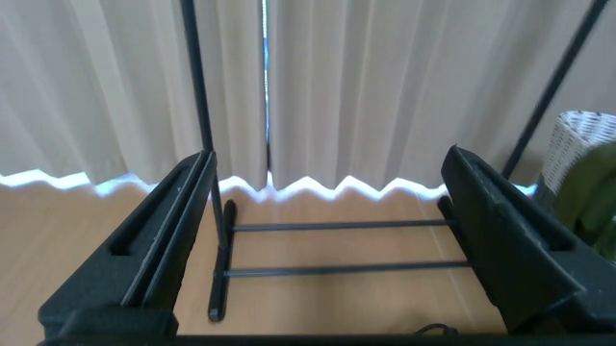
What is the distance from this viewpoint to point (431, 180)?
1.126m

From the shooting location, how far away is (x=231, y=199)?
3.494 feet

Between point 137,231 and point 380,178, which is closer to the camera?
point 137,231

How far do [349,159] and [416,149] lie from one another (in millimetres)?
224

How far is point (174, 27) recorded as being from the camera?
2.528 ft

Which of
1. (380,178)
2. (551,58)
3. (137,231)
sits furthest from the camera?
(380,178)

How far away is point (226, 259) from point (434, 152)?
742mm

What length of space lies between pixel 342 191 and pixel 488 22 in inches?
26.03

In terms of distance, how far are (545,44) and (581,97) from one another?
236mm

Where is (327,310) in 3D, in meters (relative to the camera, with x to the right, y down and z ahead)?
(0.060, 0.354, 0.801)

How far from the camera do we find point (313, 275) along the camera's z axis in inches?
34.62

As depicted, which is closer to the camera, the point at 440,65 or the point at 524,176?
the point at 440,65

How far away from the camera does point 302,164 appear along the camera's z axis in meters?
1.105

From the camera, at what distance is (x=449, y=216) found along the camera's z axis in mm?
1053

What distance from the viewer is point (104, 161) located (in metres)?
1.063

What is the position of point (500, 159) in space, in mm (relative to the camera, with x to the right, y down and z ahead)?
(654, -44, 1046)

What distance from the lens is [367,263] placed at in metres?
0.914

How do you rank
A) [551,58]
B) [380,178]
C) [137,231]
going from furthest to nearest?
[380,178], [551,58], [137,231]

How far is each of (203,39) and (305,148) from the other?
1.456 ft

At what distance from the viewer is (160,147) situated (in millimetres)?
1033

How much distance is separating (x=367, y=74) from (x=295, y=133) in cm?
28.3

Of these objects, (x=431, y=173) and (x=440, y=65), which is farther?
(x=431, y=173)

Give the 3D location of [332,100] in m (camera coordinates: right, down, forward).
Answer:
(0.083, -0.209, 0.918)
